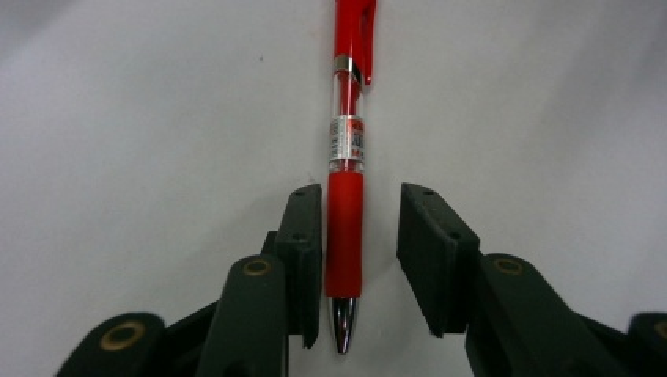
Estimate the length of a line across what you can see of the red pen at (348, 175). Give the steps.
Real size ≈ 1.1 cm
Endpoints: (329, 175), (362, 176)
Size in the image = √((362 - 329)² + (176 - 175)²) = 33 px
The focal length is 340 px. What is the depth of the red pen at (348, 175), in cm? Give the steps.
Distance from the camera = focal length · real size / size in the image = 340 · 1.1 / 33 = 11.3 cm
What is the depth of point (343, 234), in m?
0.10
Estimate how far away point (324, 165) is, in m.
0.12
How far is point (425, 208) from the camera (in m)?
0.08
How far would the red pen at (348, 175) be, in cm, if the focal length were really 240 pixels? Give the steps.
Distance from the camera = focal length · real size / size in the image = 240 · 1.1 / 33 = 8.0 cm
